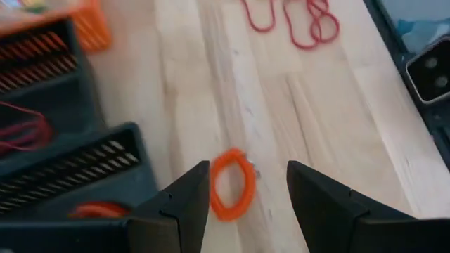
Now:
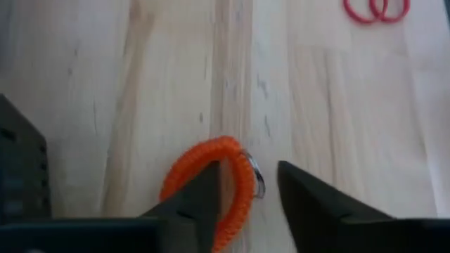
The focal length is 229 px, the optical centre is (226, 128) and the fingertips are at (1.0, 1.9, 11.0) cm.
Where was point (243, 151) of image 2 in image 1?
[244, 153]
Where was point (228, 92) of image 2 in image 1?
[229, 118]
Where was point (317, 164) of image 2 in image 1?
[296, 152]
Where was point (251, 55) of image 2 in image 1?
[237, 92]
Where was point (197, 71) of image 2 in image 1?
[207, 111]
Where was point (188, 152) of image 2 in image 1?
[213, 161]
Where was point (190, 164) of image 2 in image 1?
[215, 166]
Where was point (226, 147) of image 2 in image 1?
[234, 154]
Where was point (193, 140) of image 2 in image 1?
[214, 154]
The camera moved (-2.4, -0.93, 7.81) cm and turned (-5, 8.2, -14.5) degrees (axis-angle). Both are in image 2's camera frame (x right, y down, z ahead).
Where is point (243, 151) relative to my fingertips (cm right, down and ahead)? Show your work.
Same point in image 1: (244, 153)
Lens distortion: small
Without the rotation = (244, 153) rotated by (5, -8.2, 14.5) degrees = (207, 133)
Parallax in x = 207 - 243 = -36 px
Pixels from centre = 207 - 226 = -19 px
Depth = (focal length * move right - pixels from centre * move ahead) / parallax = (229 * (-2.4) - (-19) * 7.81) / (-36) = (-549.6 - (-148.39)) / (-36) = -401.21 / (-36) = 11.1 cm
Right of the camera = (x - centre x) * depth / focal length = (243 - 226) * 11.1 / 229 = 0.8 cm
Down from the camera = (y - centre y) * depth / focal length = (151 - 128) * 11.1 / 229 = 1.1 cm
From the fingertips = (right, down, depth) - fingertips = (0.8, 1.1, 11.1) - (1.0, 1.9, 11.0) = (-0.2, -0.8, 0.1) cm
Between the fingers? maybe
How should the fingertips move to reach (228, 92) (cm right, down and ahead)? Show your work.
Same point in image 1: (229, 118)
Lens distortion: small
Without the rotation = (229, 118) rotated by (5, -8.2, 14.5) degrees = (201, 95)
Parallax in x = 201 - 228 = -27 px
Pixels from centre = 201 - 226 = -25 px
Depth = (focal length * move right - pixels from centre * move ahead) / parallax = (229 * (-2.4) - (-25) * 7.81) / (-27) = (-549.6 - (-195.25)) / (-27) = -354.35 / (-27) = 13.1 cm
Right of the camera = (x - centre x) * depth / focal length = (228 - 226) * 13.1 / 229 = 0.1 cm
Down from the camera = (y - centre y) * depth / focal length = (92 - 128) * 13.1 / 229 = -2.1 cm
From the fingertips = (right, down, depth) - fingertips = (0.1, -2.1, 13.1) - (1.0, 1.9, 11.0) = (-0.9, -4.0, 2.1) cm
Between the fingers? no
